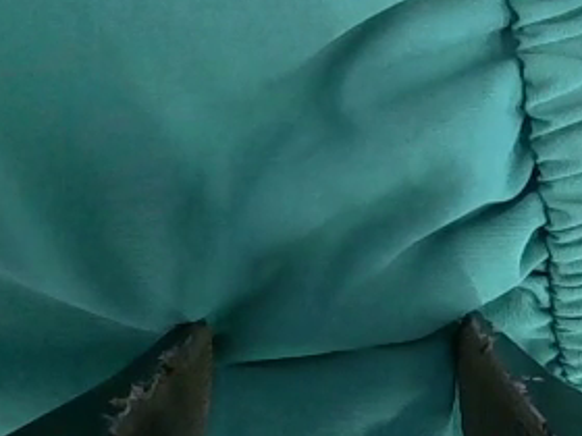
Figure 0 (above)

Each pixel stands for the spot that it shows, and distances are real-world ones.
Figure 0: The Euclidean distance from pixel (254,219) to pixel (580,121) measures 5 centimetres.
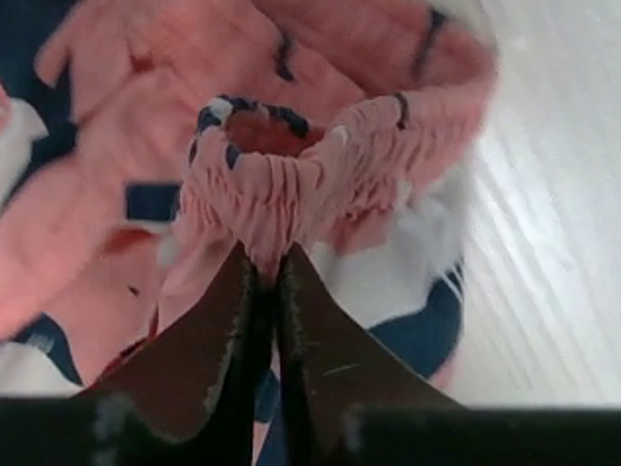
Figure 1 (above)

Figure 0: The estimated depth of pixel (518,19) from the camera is 12 centimetres.
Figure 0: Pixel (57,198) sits 12 centimetres from the camera.
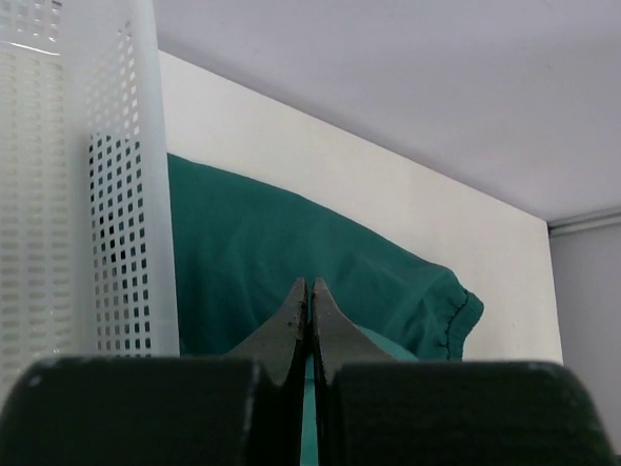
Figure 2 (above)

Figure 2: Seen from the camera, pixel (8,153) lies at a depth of 30 centimetres.
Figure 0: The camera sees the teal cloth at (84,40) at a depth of 11 centimetres.
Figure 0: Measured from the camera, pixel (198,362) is 14 centimetres away.
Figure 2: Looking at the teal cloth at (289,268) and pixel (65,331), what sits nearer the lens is pixel (65,331).
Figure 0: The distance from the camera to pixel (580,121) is 12 centimetres.
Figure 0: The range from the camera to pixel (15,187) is 11 centimetres.
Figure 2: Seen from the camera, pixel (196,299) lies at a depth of 37 centimetres.
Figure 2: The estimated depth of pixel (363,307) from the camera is 47 centimetres.
